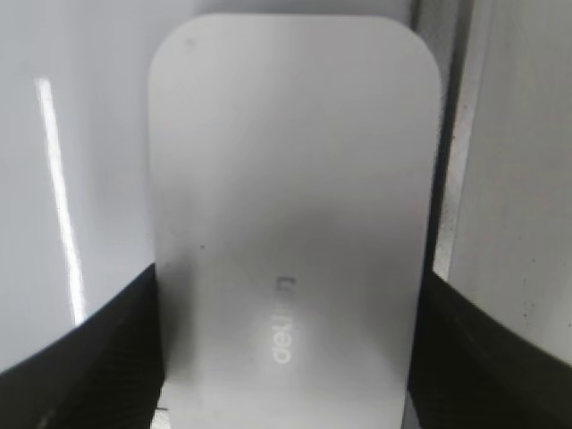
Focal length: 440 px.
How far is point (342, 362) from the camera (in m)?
0.104
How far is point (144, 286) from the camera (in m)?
0.100
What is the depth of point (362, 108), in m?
0.090
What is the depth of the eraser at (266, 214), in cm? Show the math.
Real size ~ 6.0 cm
Endpoints: (154, 214), (427, 214)
Size in the image = 427 - 154 = 273 px
Depth = focal length * real size / size in the image = 440 * 6.0 / 273 = 9.7 cm
